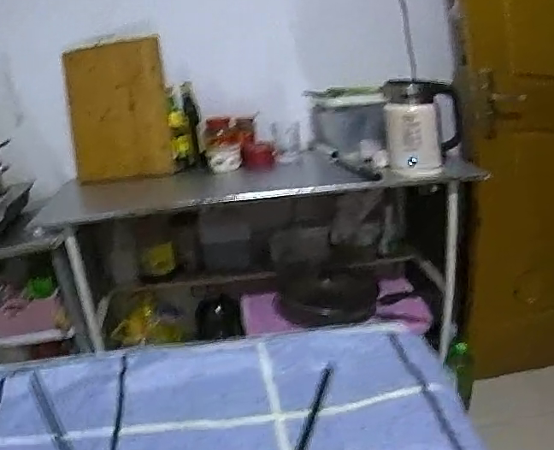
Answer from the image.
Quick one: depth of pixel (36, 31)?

Roughly 58.2 inches from the viewpoint.

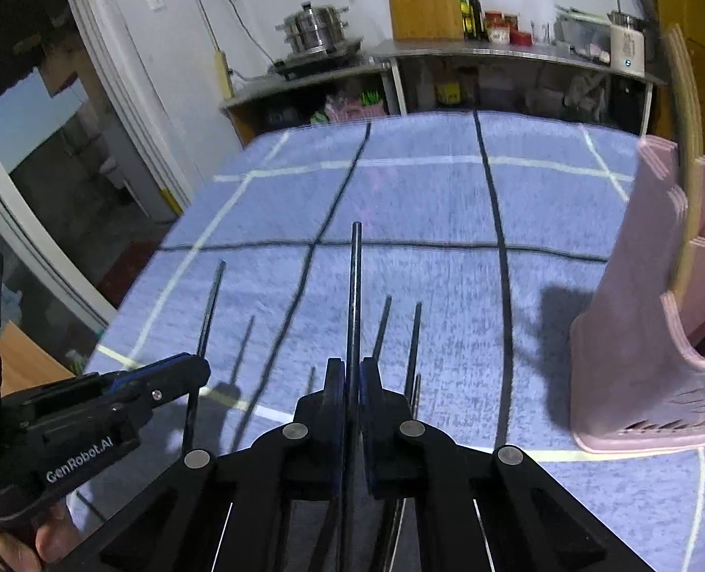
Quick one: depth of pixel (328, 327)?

Roughly 9.1 inches from the viewpoint.

